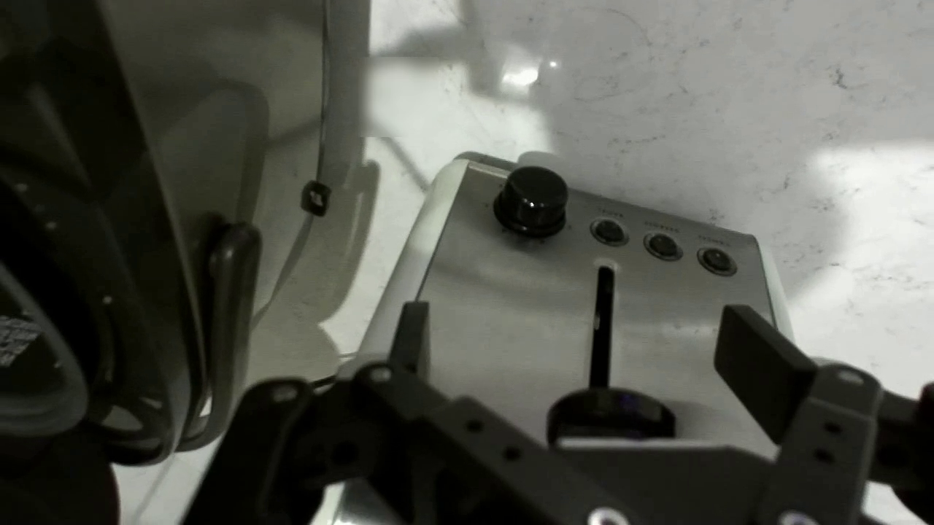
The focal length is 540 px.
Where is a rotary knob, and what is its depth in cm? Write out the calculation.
Position in the image: (535, 201)
Edge pixels: (525, 235), (537, 166)
Apparent size = sqrt((537 - 525)^2 + (235 - 166)^2) = 70 px
True size ≈ 2.8 cm
Depth = focal length * true size / apparent size = 540 * 2.8 / 70 = 21.6 cm
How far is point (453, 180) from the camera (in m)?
0.227
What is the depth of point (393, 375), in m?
0.115
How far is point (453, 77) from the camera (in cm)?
24.0
